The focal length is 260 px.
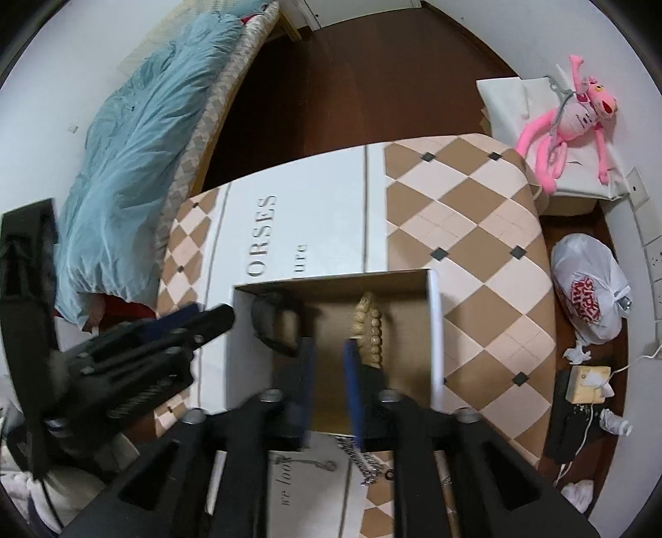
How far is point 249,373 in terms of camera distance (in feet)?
0.78

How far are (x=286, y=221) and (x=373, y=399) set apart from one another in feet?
0.89

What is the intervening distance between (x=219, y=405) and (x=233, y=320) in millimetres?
206

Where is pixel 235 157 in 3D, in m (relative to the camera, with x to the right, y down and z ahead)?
(-0.476, -0.627, 1.120)

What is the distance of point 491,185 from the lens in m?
0.22

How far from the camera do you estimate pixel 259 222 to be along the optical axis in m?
0.33

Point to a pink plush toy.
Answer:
(571, 111)

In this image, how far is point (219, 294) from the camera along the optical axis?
0.33 metres

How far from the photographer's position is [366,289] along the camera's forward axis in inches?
8.87

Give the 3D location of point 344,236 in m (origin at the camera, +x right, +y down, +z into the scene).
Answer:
(0.016, -0.049, 0.278)

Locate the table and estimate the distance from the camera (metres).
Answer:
(476, 231), 0.223 metres

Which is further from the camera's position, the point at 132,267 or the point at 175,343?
the point at 132,267

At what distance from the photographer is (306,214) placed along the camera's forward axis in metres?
0.30

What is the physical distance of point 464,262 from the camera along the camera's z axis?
22.3cm

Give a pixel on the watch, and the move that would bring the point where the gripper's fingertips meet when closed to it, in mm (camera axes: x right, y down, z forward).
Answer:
(275,327), offset (-52, 6, 106)

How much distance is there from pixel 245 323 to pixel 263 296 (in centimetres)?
3.4

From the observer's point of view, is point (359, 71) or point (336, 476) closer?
point (336, 476)

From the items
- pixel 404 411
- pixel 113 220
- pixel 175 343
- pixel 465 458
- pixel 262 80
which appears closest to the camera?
pixel 465 458

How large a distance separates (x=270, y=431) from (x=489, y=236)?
25.1cm

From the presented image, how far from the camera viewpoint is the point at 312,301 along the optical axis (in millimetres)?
268

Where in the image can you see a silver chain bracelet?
(364, 459)
